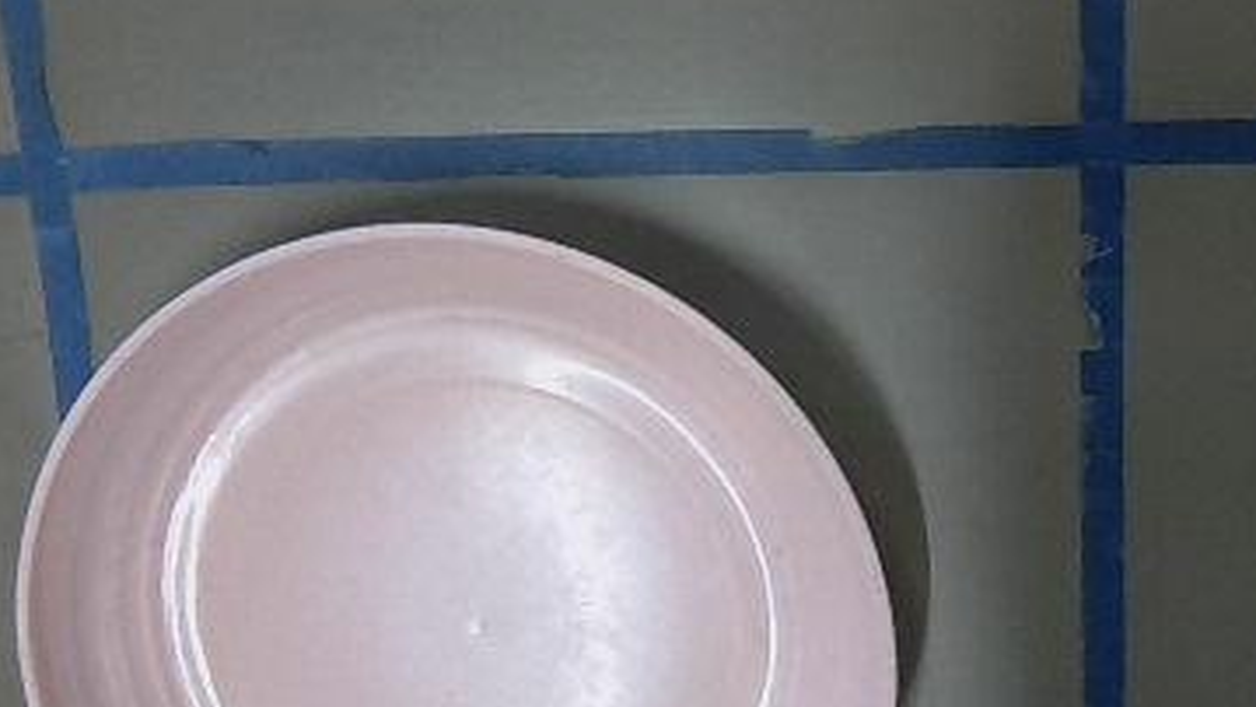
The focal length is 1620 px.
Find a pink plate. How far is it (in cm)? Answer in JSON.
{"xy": [428, 544], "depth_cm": 38.9}
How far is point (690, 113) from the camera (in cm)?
36.8
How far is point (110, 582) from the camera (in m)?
0.384
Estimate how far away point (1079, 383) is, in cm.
37.4
